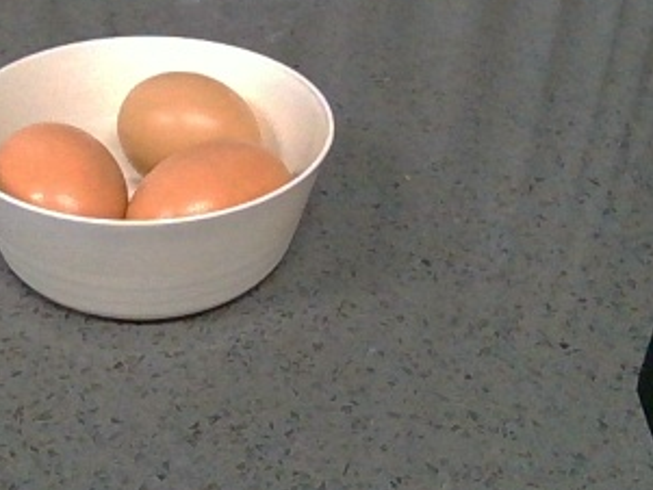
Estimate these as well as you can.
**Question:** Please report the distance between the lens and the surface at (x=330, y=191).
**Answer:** Estimated at 0.320 m.

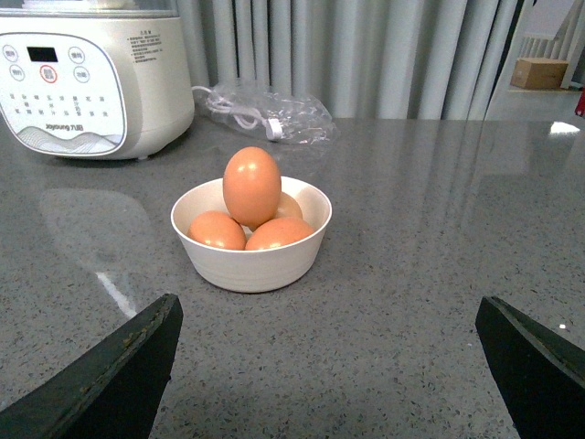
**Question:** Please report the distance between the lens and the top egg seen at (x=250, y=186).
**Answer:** Estimated at 0.251 m.

